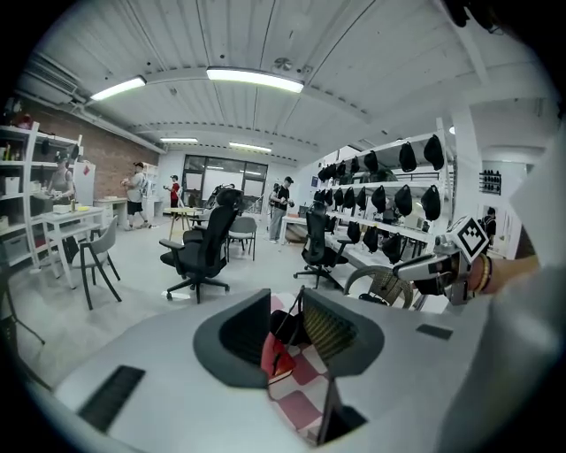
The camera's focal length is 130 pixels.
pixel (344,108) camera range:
1.6 m
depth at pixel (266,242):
3.3 m
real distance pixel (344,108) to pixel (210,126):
3.2 m
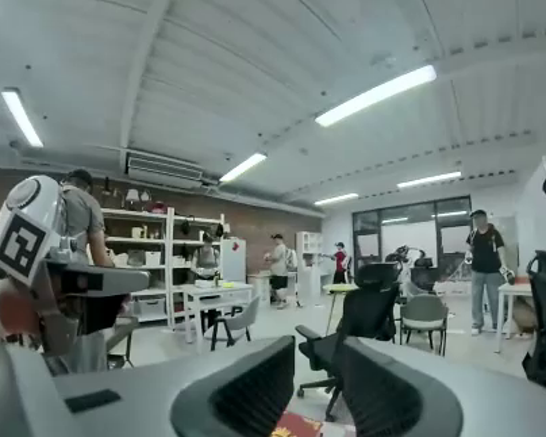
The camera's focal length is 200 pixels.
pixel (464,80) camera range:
1.3 m
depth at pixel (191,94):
2.1 m
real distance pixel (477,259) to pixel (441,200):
2.6 m
